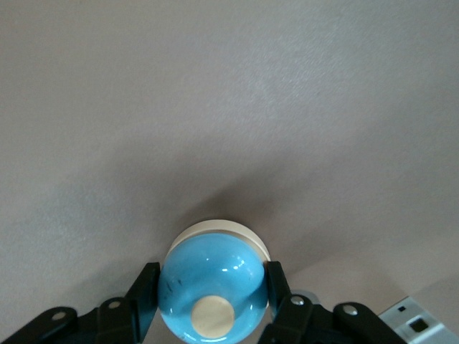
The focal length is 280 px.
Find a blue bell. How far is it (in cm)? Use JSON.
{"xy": [207, 266], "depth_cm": 13.0}
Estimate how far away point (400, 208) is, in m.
0.16
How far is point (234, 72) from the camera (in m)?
0.15
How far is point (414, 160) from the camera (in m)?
0.16
